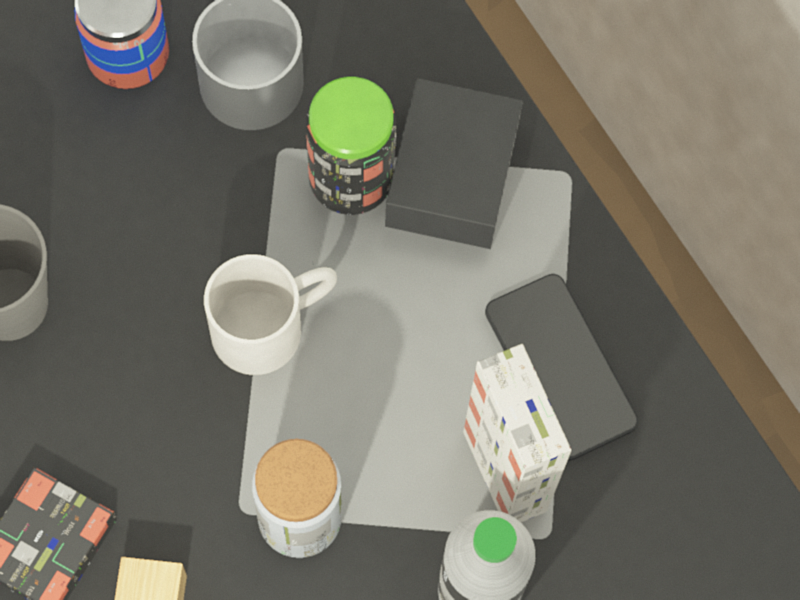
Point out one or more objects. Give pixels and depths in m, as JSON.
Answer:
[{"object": "box", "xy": [452, 163], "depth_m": 1.647}]

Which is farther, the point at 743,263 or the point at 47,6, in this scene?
the point at 743,263

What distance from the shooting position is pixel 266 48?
173.1cm

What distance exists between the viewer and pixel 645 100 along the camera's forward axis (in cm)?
228.6

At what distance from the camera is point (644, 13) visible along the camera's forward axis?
215.8cm

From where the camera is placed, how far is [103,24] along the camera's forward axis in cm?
163.0

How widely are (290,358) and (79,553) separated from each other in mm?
230

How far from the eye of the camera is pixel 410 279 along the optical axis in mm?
1670

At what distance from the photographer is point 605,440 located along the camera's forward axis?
1.620 m

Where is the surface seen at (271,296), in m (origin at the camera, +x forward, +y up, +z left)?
(1.658, 0.003, 0.104)

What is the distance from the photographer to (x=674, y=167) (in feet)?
7.582

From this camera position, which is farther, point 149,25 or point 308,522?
point 149,25

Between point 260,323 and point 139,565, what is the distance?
228 mm

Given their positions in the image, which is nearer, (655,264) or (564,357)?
(564,357)

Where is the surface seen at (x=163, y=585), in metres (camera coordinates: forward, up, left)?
(1.536, -0.215, 0.178)

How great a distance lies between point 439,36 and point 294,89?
0.144m

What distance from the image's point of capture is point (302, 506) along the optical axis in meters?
1.473

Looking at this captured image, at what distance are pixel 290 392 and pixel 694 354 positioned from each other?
12.93 inches
